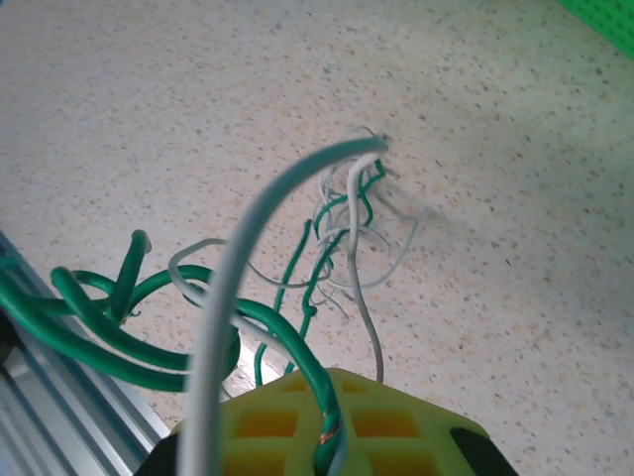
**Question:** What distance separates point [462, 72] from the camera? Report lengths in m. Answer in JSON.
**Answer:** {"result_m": 0.24}

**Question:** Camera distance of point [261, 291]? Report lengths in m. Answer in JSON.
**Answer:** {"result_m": 0.27}

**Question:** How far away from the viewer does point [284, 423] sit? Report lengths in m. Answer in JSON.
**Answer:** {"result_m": 0.07}

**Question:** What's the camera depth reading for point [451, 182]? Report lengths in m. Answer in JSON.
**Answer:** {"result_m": 0.23}

